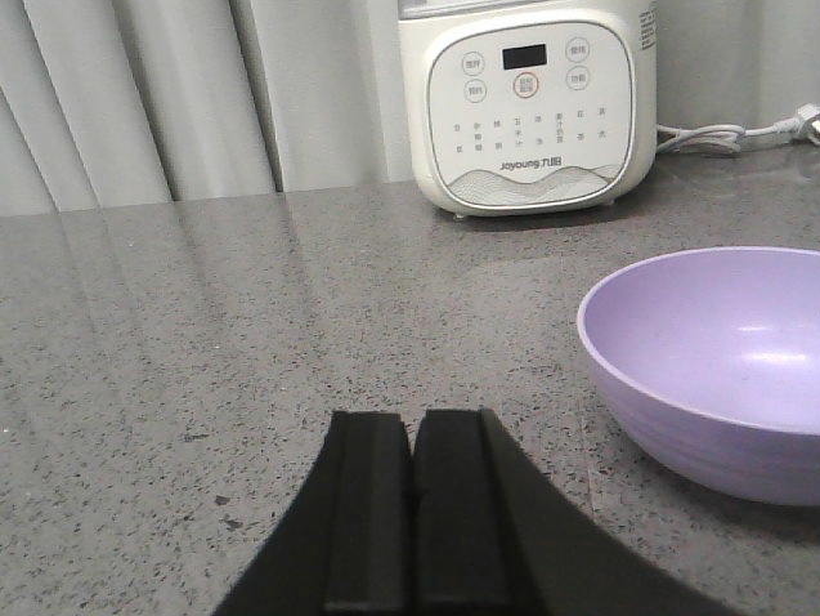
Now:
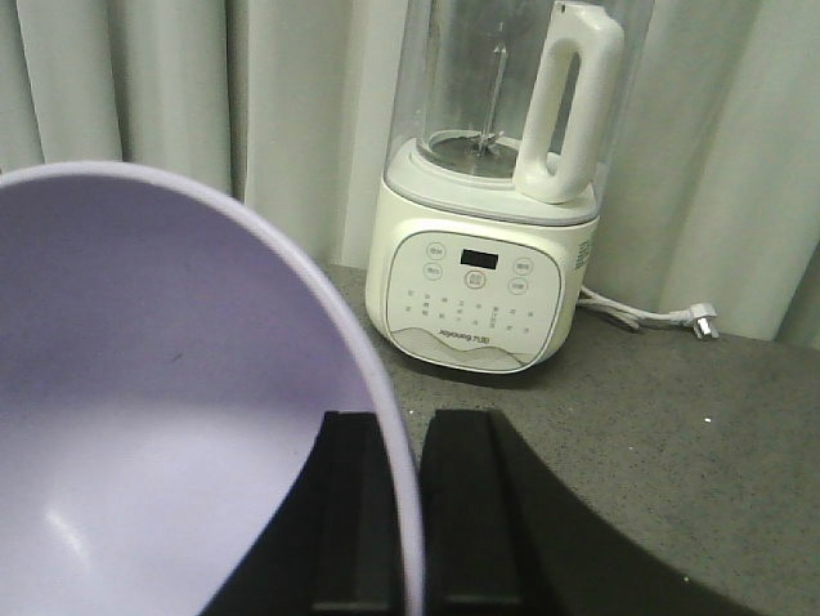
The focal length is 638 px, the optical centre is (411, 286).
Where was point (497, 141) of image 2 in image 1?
out of view
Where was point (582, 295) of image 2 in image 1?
[662, 136]
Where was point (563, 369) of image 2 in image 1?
[660, 197]
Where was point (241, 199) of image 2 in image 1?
[273, 143]
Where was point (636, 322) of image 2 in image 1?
[735, 143]
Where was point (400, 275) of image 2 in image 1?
[441, 108]
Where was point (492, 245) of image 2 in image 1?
[535, 33]
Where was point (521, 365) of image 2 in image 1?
[607, 182]
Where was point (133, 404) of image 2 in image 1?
out of view
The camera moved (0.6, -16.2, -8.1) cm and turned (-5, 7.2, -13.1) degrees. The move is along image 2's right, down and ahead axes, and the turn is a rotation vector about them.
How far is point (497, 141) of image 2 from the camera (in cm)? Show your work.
Same point in image 1: out of view, so can't triangulate
Estimated depth ≈ 58.3 cm
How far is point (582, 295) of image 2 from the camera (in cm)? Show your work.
Same point in image 1: (662, 136)
Lens distortion: small
Corrected for the turn = (662, 136) rotated by (5, -7.2, 13.1) degrees = (611, 135)
Disparity in y = 135 - 295 = -160 px
Pixels from centre = 135 - 286 = -151 px
Depth = (focal length · move down - pixels from centre · move ahead) / disparity = (638 · (-16.2) - (-151) · (-8.1)) / (-160) = (-10335.6 - 1223.1) / (-160) = -11558.7 / (-160) = 72.2 cm
